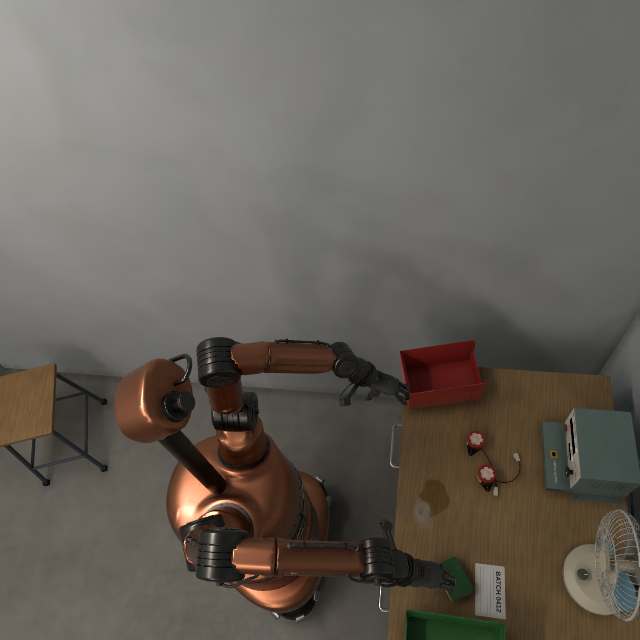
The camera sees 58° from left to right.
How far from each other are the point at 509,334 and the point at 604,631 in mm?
947

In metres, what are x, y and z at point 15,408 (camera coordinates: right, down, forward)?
(-1.236, 0.359, 2.334)

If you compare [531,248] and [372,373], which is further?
[531,248]

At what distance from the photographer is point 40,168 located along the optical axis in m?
1.634

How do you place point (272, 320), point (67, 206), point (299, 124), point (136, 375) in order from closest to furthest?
point (136, 375) → point (299, 124) → point (67, 206) → point (272, 320)

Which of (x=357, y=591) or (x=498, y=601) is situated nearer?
(x=498, y=601)

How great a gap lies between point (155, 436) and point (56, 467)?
187.5 centimetres

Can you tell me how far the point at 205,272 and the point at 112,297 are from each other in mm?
475

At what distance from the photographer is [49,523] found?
2.530 metres

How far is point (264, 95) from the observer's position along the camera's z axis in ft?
4.317

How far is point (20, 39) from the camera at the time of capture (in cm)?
127.8

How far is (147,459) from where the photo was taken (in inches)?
103.65

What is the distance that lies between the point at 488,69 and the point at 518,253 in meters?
0.621

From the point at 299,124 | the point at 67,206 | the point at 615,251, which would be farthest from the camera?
the point at 67,206

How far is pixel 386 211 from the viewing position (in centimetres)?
158.9

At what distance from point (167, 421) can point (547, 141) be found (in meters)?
1.033

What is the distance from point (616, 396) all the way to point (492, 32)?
54.48 inches

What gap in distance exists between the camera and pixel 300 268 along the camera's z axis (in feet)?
6.154

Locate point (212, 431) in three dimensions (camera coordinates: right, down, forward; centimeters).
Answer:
(-49.9, 51.7, 266.7)

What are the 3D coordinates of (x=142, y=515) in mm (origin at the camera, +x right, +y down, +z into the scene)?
(-772, 850, 2499)

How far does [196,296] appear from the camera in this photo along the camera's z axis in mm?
2117

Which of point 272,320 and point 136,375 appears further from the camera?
point 272,320

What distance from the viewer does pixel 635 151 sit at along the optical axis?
130.7 cm
